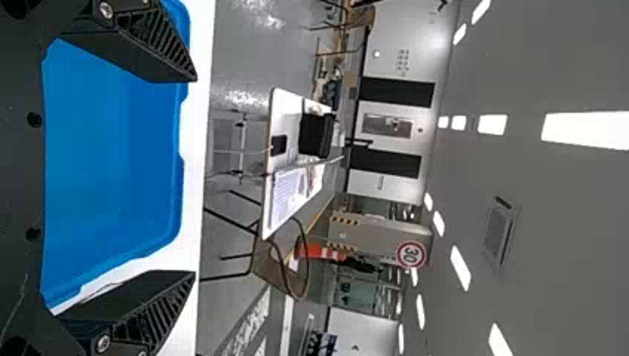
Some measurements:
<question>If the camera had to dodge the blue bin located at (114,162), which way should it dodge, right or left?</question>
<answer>right</answer>
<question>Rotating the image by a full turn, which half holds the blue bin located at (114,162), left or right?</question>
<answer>left</answer>
